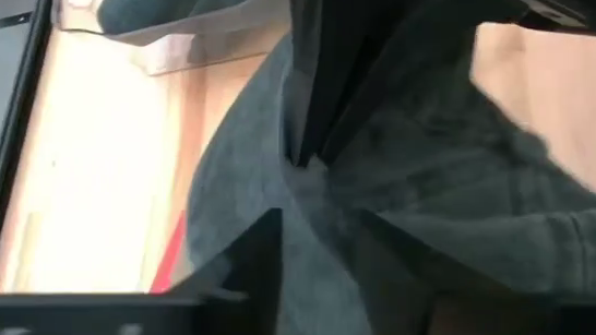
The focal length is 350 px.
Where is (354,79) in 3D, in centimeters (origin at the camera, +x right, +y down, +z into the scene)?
(1.8, -2.9, 11.6)

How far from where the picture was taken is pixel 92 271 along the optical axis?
1.198 feet

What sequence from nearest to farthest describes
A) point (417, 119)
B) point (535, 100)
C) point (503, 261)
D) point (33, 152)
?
point (503, 261), point (417, 119), point (535, 100), point (33, 152)

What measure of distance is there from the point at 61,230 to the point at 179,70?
22.7cm

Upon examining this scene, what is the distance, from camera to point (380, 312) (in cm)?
8.2

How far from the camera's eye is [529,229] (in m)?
0.137

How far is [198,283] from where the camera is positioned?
62 millimetres

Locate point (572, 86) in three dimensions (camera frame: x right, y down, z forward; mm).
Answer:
(214, -63, 279)

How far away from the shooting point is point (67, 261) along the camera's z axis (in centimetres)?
37.8

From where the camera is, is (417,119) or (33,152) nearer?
(417,119)

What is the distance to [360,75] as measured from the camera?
4.49 inches

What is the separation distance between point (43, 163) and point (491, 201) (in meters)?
0.488

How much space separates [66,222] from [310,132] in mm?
389

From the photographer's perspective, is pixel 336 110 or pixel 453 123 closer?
pixel 336 110

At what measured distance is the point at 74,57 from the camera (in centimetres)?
46.1

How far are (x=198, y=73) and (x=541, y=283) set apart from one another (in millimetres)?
360

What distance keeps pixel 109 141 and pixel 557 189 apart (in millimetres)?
417

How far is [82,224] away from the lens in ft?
1.263

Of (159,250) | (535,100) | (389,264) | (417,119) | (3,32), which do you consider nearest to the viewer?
(389,264)

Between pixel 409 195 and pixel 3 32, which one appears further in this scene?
pixel 3 32

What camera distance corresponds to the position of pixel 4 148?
438 mm

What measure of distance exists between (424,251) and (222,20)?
0.300m

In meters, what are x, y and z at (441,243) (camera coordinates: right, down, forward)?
(0.053, 0.028, 0.132)
